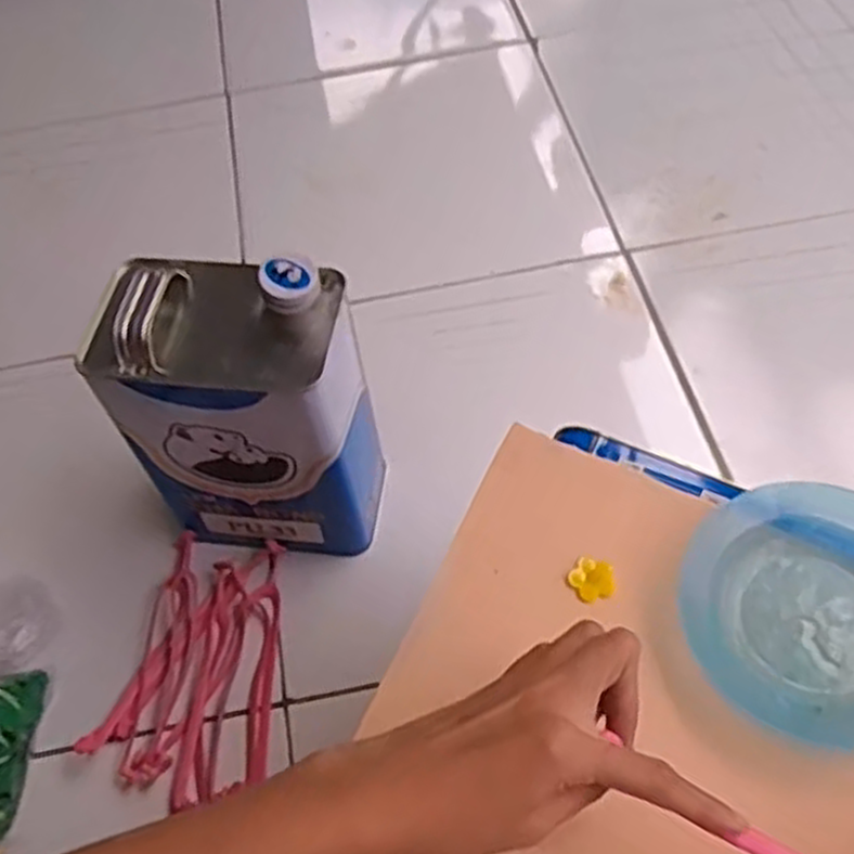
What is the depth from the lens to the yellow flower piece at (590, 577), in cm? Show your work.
Edge pixels: (565, 580), (614, 580)
True span parallel to the image plane ~ 2.5 cm
Span in pixels = 614 - 565 = 49 px
Focal length ~ 860 px
Depth = focal length * true span / span in pixels = 860 * 2.5 / 49 = 43.9 cm
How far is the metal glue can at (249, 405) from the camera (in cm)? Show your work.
Edge pixels: (75, 366), (362, 366)
True span parallel to the image plane ~ 21.8 cm
Span in pixels = 362 - 75 = 287 px
Depth = focal length * true span / span in pixels = 860 * 21.8 / 287 = 65.3 cm
